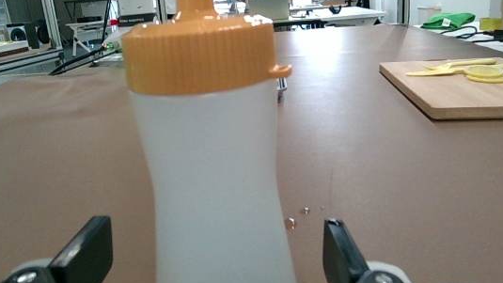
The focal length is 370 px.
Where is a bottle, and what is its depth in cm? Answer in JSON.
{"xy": [203, 70], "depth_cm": 10.5}
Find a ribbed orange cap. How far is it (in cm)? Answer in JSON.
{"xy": [201, 52], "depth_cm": 10.3}
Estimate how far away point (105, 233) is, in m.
0.143
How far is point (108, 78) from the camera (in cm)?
91.6
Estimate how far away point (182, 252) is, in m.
0.122
